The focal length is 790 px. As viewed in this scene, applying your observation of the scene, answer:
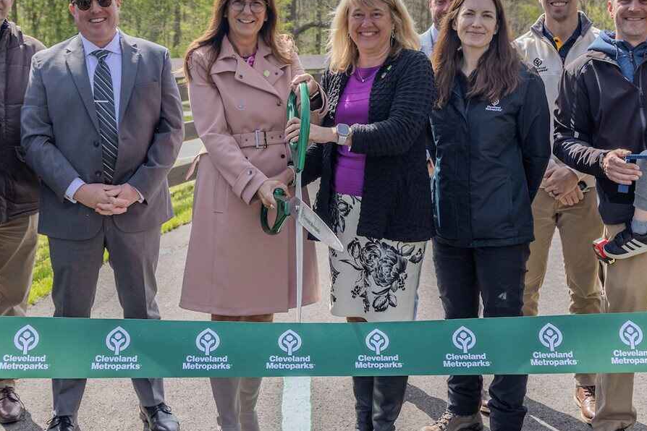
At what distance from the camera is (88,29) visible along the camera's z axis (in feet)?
13.1

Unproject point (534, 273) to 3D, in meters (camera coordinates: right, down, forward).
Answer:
(1.24, 0.33, 4.76)

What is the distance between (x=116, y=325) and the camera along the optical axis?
9.76 feet

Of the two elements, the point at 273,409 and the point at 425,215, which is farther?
the point at 273,409

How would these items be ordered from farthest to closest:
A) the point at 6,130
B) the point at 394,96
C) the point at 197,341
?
1. the point at 6,130
2. the point at 394,96
3. the point at 197,341

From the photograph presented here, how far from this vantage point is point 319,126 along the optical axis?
357 cm

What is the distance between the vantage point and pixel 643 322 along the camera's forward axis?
9.90 ft

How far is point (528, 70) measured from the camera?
386 centimetres

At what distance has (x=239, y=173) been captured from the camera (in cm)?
370

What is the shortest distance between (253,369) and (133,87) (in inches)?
69.3

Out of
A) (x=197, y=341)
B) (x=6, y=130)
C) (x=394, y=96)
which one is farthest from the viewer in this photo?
(x=6, y=130)

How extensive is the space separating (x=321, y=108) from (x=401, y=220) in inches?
25.7

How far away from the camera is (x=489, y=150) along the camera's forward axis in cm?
372

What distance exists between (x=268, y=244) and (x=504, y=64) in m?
1.42

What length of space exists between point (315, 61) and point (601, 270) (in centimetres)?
890

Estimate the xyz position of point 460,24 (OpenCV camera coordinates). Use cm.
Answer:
(66, -93, 375)

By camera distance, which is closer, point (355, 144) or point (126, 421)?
point (355, 144)

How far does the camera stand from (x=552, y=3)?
455 centimetres

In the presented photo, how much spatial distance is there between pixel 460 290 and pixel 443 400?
1.05 m

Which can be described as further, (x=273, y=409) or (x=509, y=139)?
(x=273, y=409)

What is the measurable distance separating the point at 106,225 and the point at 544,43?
2.76m

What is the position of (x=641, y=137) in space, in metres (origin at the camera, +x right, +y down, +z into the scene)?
(1.48, -0.37, 3.69)

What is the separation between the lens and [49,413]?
449 cm
